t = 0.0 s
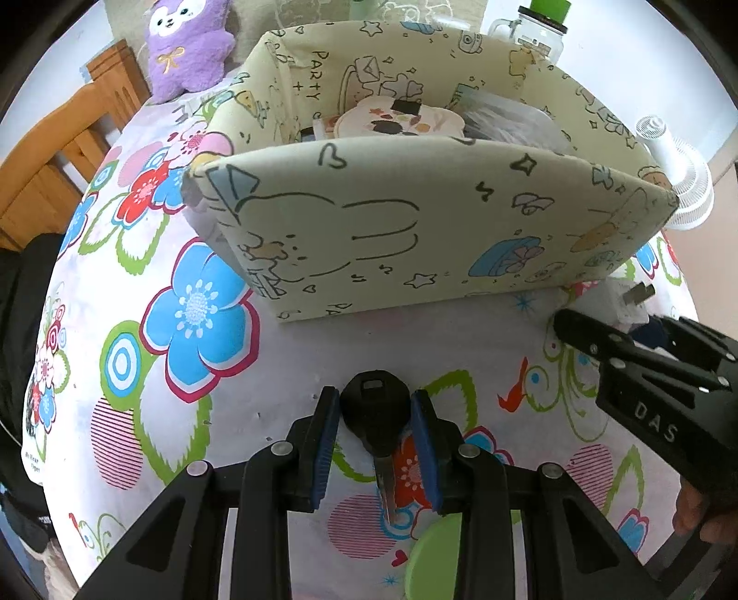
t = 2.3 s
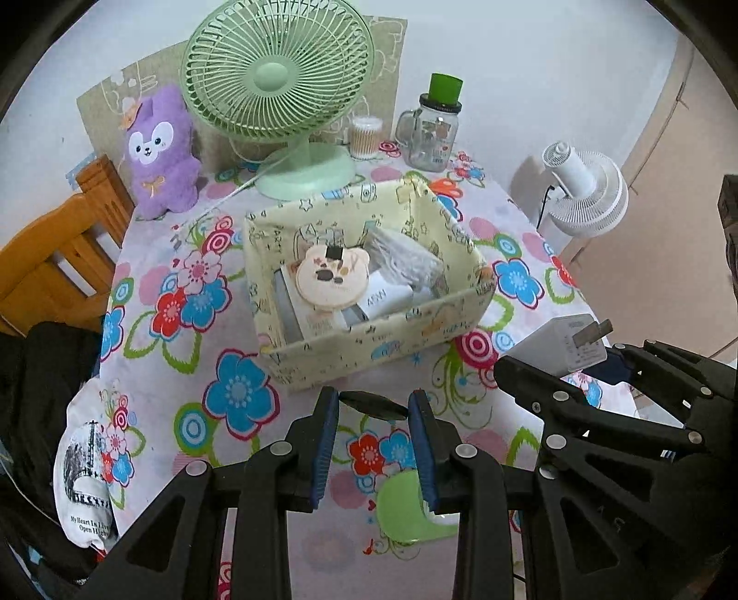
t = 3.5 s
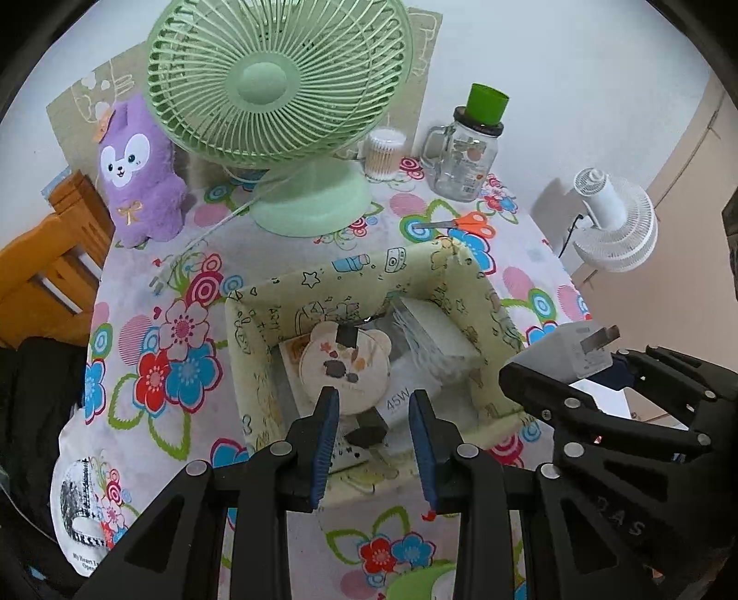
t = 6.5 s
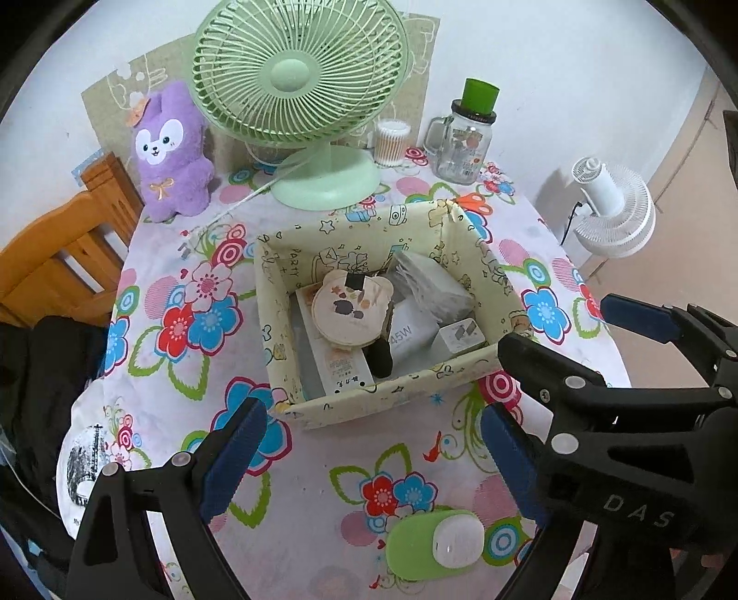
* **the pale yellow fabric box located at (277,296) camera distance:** 22.7cm
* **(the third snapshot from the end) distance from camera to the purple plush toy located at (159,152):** 28.7cm
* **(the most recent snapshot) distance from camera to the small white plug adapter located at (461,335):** 24.8cm
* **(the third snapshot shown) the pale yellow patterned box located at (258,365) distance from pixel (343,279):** 9.1cm
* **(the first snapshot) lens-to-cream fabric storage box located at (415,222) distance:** 7.2cm
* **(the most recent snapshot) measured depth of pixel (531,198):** 72.3cm
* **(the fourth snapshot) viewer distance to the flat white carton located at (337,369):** 25.0cm
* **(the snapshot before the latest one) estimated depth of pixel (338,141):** 22.8cm
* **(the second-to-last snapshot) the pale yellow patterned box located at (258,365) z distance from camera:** 19.8cm
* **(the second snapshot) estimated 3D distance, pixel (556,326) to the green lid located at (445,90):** 43.6cm
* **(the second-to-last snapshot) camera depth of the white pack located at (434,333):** 22.5cm
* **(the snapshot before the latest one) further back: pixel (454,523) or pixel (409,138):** Pixel (409,138)
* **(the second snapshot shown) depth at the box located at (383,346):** 23.4cm
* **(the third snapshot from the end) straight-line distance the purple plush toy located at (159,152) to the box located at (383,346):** 44.8cm
